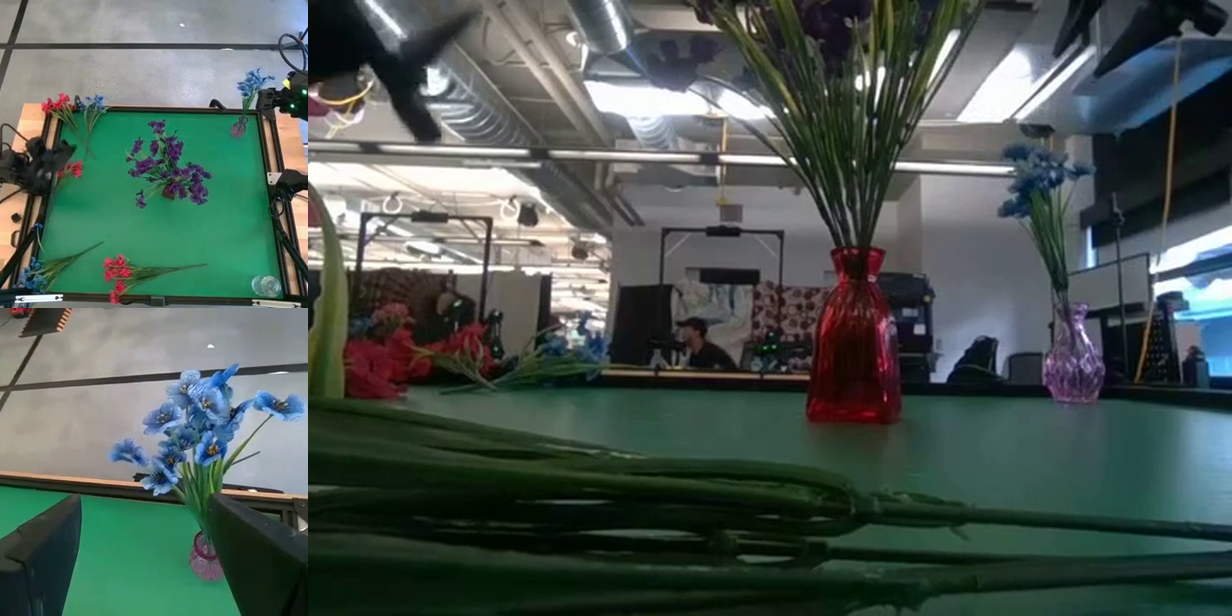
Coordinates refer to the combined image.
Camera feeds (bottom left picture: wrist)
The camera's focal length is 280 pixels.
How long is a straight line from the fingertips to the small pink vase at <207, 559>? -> 0.324 m
